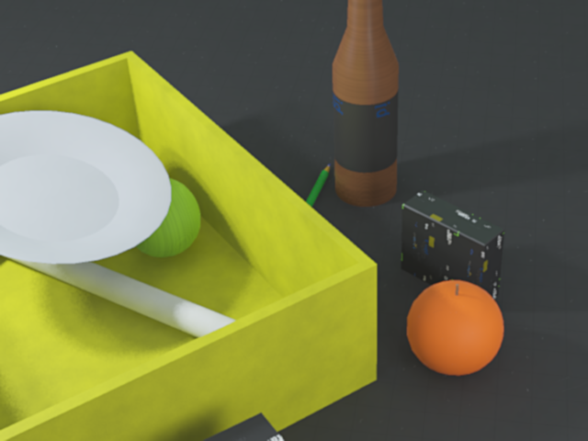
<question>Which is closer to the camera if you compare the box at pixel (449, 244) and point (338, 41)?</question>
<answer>It's the box at pixel (449, 244).</answer>
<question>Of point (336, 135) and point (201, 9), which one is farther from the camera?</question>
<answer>My answer is point (201, 9).</answer>
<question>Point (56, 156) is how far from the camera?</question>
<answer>Roughly 1008 millimetres.</answer>
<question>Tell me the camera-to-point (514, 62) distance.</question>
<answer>Roughly 1279 millimetres.</answer>
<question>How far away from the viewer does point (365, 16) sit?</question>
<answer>Point (365, 16) sits about 967 millimetres away.</answer>
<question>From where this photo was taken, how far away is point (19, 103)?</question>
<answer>Its depth is about 1040 millimetres.</answer>
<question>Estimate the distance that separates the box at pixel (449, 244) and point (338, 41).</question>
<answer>The distance is about 467 millimetres.</answer>
